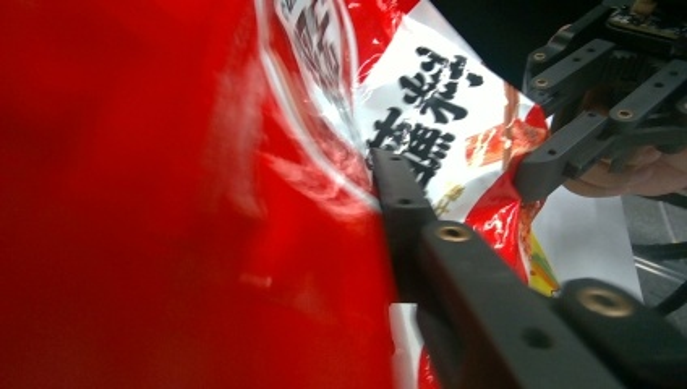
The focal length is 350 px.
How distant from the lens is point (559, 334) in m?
0.047

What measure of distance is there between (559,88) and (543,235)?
0.142 meters

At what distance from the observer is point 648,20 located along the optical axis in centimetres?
17.0

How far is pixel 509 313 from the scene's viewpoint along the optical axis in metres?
0.051

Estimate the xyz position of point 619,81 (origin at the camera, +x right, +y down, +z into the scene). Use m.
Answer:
(0.141, -0.058, 0.178)

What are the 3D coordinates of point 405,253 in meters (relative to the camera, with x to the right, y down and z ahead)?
(0.014, 0.013, 0.081)

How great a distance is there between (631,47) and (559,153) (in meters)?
0.083

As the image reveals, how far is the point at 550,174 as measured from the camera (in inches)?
5.46

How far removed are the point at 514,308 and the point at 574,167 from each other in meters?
0.116

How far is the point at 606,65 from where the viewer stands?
176 millimetres

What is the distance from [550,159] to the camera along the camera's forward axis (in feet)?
0.441

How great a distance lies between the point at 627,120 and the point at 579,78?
4.6 centimetres

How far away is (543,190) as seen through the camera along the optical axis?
0.469ft

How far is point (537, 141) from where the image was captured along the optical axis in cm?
14.1

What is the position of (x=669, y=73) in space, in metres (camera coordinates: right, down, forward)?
(0.140, -0.052, 0.150)

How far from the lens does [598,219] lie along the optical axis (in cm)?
29.4
